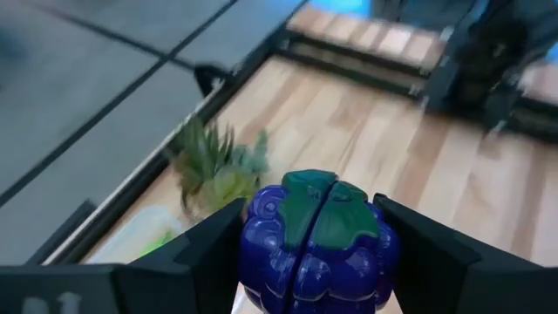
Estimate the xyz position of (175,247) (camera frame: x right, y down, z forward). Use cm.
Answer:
(-2.5, 2.1, 6.7)

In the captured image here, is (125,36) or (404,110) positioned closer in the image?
(404,110)

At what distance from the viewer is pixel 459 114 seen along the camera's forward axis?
43.2 cm

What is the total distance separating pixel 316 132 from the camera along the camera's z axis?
463 millimetres

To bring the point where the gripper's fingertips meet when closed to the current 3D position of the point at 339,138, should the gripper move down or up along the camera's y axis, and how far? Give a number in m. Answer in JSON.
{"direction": "up", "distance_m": 0.054}

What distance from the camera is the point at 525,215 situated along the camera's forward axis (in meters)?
0.354

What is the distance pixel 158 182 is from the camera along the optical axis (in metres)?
0.441

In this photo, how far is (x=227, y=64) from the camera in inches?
77.93

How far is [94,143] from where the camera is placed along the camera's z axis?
1711mm

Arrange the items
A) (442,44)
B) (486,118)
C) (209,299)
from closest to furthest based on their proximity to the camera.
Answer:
(209,299) → (486,118) → (442,44)

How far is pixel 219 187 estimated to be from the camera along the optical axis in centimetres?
33.6

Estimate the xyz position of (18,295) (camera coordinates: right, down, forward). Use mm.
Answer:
(-35, 18, 37)

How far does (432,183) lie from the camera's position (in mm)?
391

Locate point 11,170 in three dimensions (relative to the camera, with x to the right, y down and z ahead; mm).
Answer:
(-1613, 62, 1671)

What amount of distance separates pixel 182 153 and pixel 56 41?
117.71 inches

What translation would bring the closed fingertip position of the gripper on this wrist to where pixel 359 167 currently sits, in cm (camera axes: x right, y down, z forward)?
(10.5, -0.8, 30.9)

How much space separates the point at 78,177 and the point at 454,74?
1.833m

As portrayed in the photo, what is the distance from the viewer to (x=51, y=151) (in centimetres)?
172.0

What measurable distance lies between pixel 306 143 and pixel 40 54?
294.9 cm

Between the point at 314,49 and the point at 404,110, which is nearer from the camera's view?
the point at 404,110

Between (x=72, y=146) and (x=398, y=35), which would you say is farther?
(x=72, y=146)

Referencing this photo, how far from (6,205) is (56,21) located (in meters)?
2.024

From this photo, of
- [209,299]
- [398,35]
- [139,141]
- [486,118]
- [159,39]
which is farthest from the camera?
[159,39]

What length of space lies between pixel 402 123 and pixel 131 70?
2.186 meters

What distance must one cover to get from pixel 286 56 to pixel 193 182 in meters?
0.344

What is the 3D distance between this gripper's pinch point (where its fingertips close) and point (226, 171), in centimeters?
24.6

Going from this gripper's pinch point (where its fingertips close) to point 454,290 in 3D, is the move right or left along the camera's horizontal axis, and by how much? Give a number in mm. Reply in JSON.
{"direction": "right", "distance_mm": 27}
